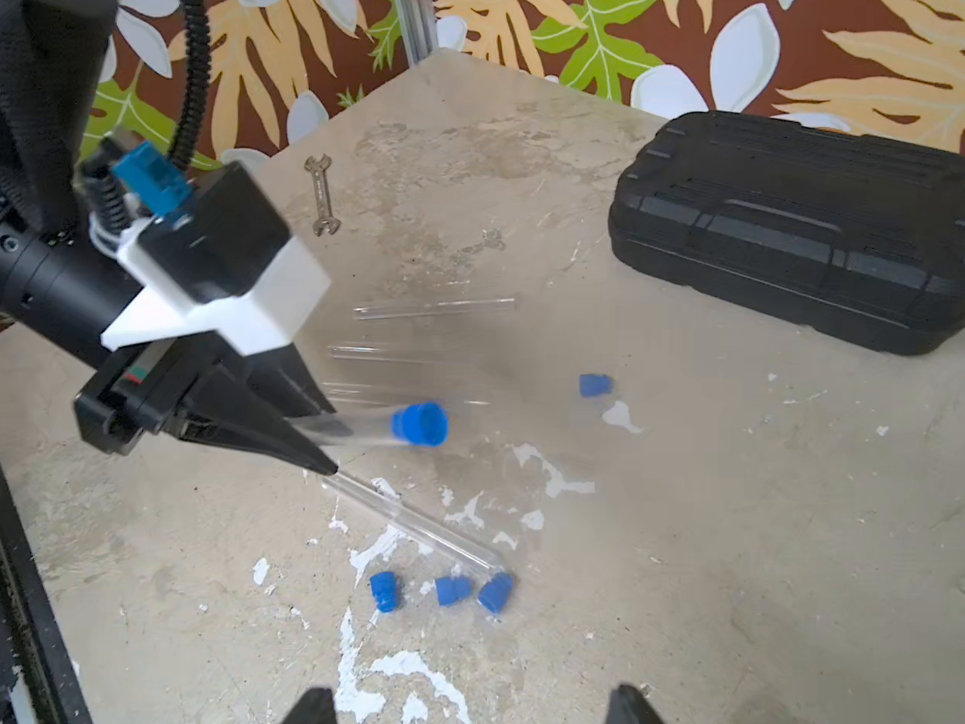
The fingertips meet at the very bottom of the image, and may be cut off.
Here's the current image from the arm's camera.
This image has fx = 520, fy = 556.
What direction, left or right, puts the gripper in line with the blue stopper near 420,423?
left
Is 0.21 m more than the distance from the fingertips to the black case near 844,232?
no
Can you confirm the jaws are lined up with the tube near 405,307 to within 0.05 m?
no
remaining end effector advance to the tube near 405,307?
approximately 0.408 m
